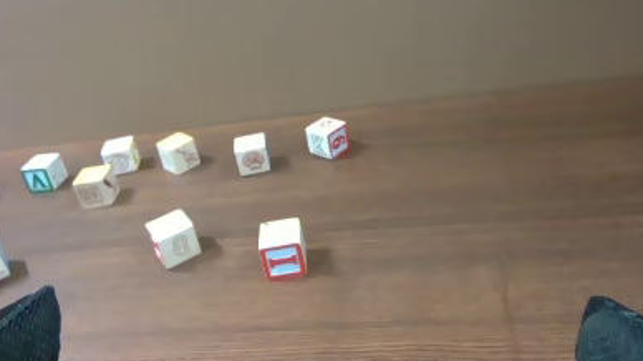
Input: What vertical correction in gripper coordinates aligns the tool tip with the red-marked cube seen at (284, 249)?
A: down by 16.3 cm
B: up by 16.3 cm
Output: A
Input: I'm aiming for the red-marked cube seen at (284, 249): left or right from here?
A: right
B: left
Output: B
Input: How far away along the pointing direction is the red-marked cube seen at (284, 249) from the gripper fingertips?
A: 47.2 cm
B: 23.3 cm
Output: B
